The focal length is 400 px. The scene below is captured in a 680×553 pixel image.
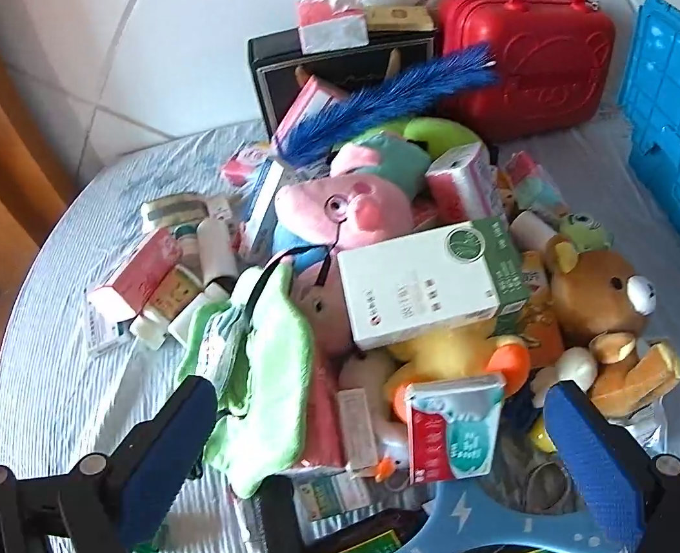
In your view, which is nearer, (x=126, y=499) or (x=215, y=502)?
(x=126, y=499)

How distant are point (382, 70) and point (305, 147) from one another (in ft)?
0.553

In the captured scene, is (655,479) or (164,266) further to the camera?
(164,266)

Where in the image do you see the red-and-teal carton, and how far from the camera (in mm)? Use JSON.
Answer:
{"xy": [455, 427], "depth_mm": 274}

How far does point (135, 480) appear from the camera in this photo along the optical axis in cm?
6.9

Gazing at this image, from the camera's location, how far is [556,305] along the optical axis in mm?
353

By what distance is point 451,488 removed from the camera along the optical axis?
29.8 cm

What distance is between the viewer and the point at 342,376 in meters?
0.354

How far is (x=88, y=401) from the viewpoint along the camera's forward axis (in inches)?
16.81

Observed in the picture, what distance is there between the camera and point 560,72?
47.4 cm

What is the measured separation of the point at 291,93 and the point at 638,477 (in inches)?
22.89

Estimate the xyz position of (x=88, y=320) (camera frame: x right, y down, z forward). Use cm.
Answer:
(-35.6, 6.3, 47.6)

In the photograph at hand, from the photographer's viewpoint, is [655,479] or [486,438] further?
[486,438]

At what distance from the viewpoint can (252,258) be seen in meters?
0.492

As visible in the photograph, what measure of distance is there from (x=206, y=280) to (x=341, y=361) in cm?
20.1

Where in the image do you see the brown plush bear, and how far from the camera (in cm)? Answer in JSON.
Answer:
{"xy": [604, 308], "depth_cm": 31.0}

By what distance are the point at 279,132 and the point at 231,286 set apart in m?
0.241

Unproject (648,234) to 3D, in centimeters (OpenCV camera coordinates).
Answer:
(44.5, -5.8, 44.4)

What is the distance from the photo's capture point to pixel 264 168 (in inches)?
18.23
